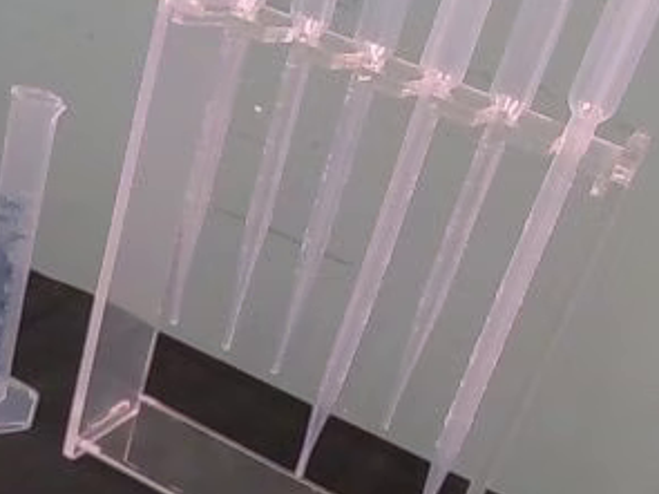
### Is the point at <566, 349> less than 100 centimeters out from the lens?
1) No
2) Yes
2

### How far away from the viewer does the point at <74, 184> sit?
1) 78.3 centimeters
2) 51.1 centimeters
1

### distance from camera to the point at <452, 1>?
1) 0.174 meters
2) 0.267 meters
2

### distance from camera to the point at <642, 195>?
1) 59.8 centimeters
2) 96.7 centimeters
1

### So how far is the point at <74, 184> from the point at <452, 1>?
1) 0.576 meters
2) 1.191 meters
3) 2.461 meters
1

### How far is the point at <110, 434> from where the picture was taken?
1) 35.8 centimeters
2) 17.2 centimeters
1

